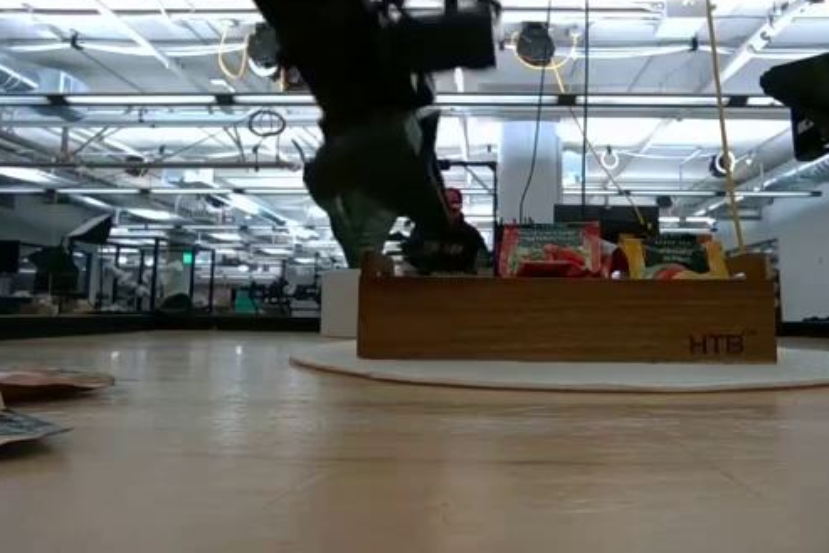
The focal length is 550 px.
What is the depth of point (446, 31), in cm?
28.9
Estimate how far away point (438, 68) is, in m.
0.297
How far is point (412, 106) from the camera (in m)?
0.269
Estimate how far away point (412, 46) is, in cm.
29.1
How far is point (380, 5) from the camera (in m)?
0.315
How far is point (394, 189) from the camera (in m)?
0.326
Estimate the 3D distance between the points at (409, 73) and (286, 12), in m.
0.068
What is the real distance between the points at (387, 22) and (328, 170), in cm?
10.2
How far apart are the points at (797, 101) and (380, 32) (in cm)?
28.9
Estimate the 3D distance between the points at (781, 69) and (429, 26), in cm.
24.6
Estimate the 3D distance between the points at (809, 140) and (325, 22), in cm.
39.9
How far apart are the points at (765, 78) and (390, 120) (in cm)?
27.5
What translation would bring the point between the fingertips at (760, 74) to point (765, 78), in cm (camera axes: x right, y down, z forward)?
0.1, 0.4, -0.5
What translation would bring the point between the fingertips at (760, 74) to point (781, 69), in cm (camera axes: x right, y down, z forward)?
1.0, -0.1, -0.7
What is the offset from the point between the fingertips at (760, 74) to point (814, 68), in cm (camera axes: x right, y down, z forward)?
3.0, -0.1, -1.2
